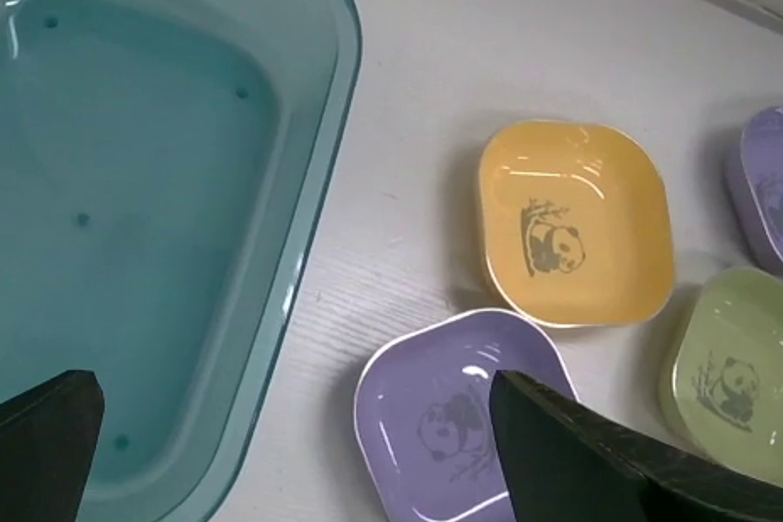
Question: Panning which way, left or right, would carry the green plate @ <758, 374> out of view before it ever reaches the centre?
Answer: Left.

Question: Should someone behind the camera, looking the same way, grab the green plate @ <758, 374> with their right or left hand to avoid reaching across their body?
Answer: Right.

